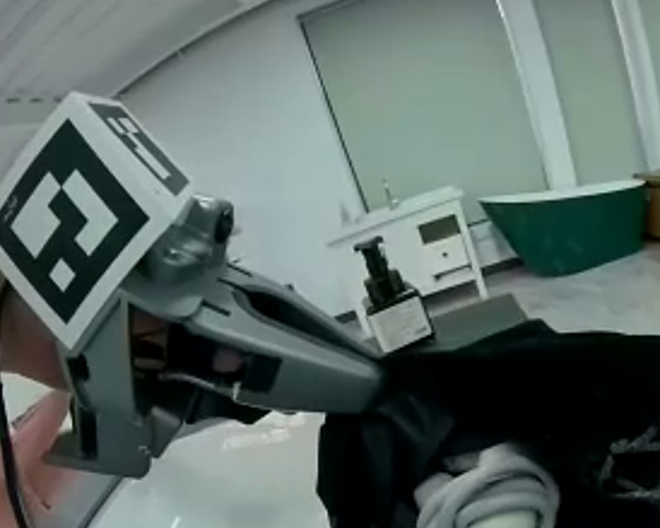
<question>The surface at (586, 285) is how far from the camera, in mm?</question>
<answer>Around 1949 millimetres.</answer>
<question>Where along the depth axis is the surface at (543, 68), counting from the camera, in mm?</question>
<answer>Somewhere near 2552 millimetres.</answer>
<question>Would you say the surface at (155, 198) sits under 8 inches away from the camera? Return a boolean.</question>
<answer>True</answer>
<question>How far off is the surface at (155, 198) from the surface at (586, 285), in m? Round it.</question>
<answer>That's roughly 2.46 metres.</answer>
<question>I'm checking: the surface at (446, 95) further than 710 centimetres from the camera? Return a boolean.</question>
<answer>False</answer>
